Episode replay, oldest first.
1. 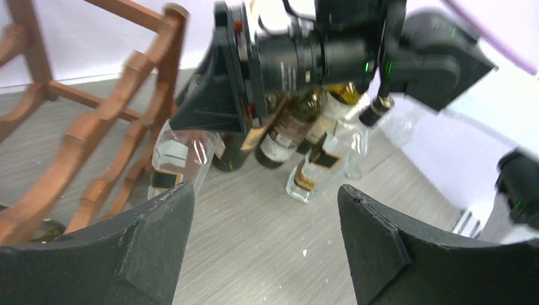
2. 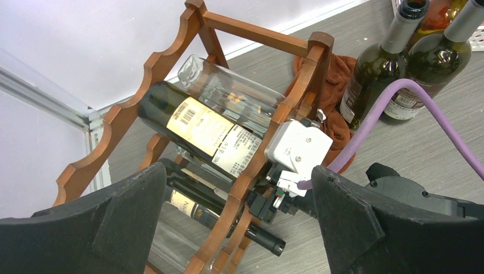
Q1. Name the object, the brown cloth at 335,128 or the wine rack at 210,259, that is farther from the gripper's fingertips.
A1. The brown cloth

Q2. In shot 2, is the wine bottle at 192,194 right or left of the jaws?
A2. Left

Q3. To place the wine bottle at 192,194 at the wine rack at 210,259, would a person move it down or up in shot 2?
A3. Down

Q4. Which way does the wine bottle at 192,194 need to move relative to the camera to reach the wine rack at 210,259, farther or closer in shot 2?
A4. Closer

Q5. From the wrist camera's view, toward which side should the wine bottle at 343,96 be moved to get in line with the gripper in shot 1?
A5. Left

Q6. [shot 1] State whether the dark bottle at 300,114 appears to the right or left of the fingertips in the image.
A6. Right

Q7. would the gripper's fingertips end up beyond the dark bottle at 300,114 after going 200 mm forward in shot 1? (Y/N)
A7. N

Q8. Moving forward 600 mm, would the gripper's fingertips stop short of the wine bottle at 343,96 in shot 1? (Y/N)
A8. N

